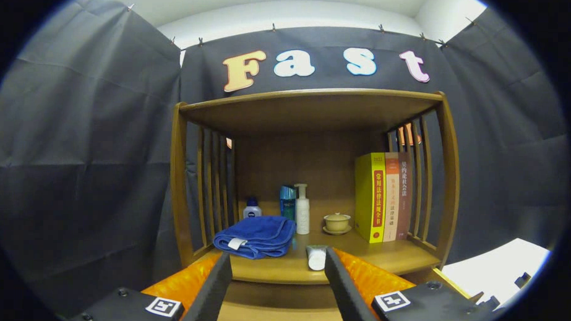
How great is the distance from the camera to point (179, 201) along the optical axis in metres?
0.362

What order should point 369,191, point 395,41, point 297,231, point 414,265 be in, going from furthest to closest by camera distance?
point 395,41
point 297,231
point 369,191
point 414,265

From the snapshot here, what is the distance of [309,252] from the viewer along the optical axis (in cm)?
40.5

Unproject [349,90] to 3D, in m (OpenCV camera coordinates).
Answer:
(0.122, -0.153, 0.350)

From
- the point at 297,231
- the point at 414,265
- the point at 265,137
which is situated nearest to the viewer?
the point at 414,265

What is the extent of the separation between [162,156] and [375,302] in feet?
3.590

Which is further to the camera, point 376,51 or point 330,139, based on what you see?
point 376,51

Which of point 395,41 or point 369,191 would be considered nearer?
point 369,191

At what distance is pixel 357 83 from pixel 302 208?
3.017 feet

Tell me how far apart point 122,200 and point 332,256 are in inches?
33.08

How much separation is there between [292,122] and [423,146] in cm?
35.9

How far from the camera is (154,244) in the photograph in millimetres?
724

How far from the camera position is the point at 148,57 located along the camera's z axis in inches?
31.33

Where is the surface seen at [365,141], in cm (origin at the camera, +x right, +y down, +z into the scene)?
(29.0, -8.0, 69.0)

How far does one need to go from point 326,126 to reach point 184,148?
40.2 centimetres

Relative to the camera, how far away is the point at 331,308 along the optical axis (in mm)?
311

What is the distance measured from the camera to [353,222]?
0.656 m

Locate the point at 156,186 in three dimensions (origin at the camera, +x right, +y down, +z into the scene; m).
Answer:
(-0.628, 0.135, 0.834)

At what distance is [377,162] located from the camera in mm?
506

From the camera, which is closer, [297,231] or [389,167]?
[389,167]

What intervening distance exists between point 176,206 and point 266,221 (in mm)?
253

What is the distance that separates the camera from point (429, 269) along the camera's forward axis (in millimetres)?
287

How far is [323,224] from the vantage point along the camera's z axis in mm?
672
